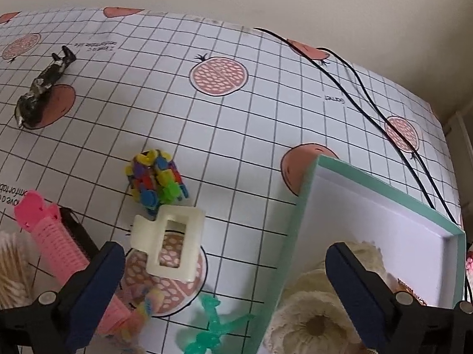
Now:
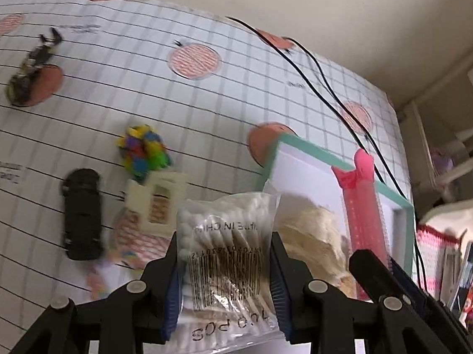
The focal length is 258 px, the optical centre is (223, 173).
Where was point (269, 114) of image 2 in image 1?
[305, 134]
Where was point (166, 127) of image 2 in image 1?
[185, 152]
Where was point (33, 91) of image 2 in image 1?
[44, 112]
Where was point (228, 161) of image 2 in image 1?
[257, 190]
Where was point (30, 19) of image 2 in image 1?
[46, 38]
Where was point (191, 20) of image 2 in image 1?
[215, 32]
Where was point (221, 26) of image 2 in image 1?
[248, 37]
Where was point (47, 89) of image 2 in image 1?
[58, 111]
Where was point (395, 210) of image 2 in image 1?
[445, 238]
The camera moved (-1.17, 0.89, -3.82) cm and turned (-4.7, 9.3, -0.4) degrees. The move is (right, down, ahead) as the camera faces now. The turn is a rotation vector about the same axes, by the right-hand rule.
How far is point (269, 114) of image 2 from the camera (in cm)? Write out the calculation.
In image 1: (305, 134)
Lens distortion: small
With the camera's turn undone = (305, 134) rotated by (4.7, -9.3, 0.4) degrees = (262, 114)
Parallax in x = 262 − 269 = -7 px, too small to triangulate
Estimated depth ≈ 30.3 cm
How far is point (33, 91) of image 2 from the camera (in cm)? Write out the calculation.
In image 1: (44, 112)
Lens distortion: too large to triangulate
Estimated depth ≈ 22.3 cm
